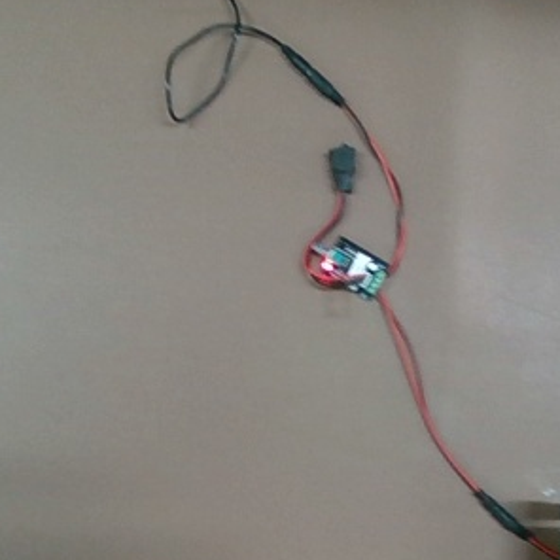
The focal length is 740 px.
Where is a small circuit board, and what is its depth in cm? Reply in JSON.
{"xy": [364, 271], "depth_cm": 61.0}
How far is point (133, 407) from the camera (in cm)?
61.0
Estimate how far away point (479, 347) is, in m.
0.625
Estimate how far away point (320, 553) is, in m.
0.620
